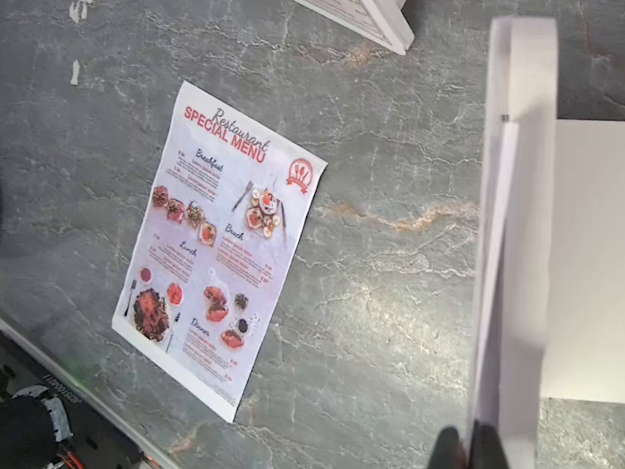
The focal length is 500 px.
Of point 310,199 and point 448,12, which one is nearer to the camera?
point 448,12

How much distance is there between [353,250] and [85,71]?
27.9cm

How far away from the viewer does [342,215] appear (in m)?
0.353

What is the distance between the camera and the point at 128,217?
46.7 cm

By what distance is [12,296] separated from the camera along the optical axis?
56.2 cm

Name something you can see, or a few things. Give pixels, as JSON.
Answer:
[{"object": "pink SPECIAL MENU sheet", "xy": [494, 244]}]

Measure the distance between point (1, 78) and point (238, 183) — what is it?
0.272 metres

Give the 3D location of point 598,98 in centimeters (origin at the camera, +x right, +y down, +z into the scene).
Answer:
(16.1, -7.1, 24.6)

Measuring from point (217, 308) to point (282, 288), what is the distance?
0.206 feet

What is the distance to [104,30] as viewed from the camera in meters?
0.456

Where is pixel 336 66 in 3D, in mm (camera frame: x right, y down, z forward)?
(18, -107, 340)

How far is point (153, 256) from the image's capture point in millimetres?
457

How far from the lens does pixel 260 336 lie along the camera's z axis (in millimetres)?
406

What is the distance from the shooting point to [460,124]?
0.969ft

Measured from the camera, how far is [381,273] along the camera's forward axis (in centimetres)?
34.1

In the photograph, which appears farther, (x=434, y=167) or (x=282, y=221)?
(x=282, y=221)

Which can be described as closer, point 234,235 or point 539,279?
point 539,279

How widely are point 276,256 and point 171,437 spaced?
0.589 feet
